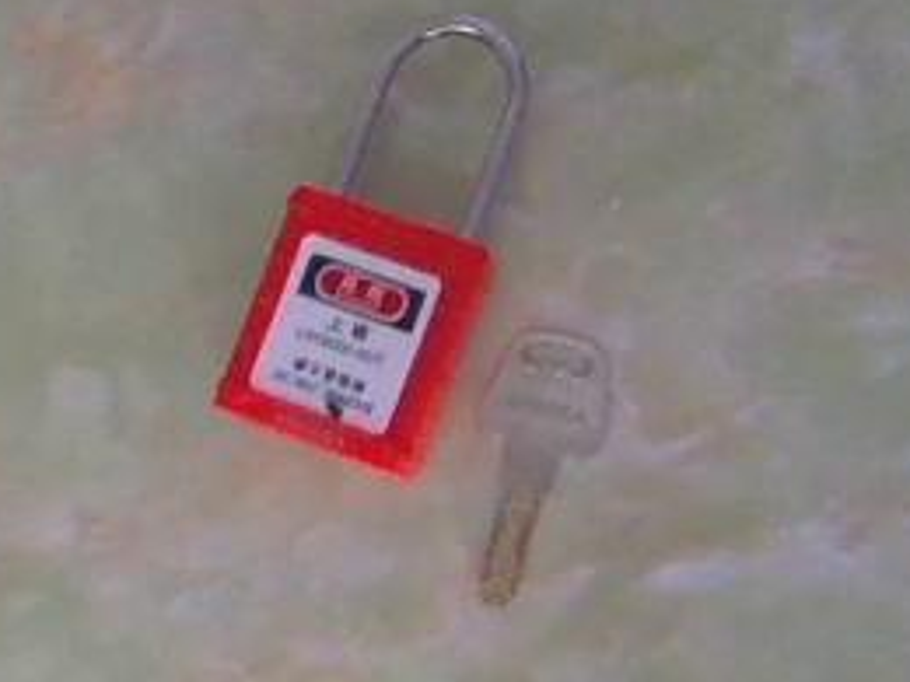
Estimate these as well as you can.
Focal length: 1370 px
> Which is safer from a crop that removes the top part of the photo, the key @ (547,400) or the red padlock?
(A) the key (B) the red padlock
(A)
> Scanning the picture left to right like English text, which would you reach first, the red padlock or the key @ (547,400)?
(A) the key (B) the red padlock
(B)
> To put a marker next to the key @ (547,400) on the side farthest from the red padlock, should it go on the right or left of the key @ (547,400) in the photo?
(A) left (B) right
(B)
